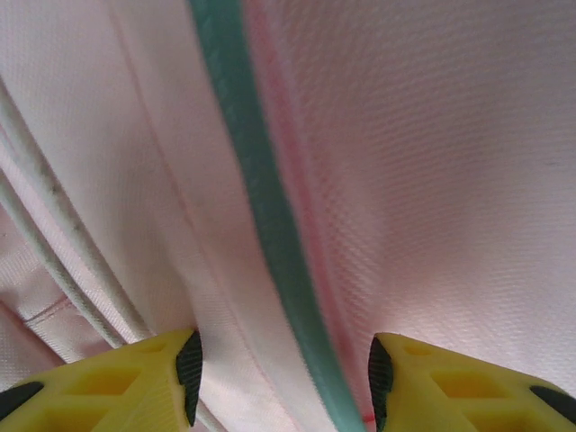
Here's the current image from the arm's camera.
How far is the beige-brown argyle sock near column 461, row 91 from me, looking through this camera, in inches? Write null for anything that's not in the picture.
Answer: null
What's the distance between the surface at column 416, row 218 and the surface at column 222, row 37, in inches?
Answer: 2.1 inches
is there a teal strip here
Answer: yes
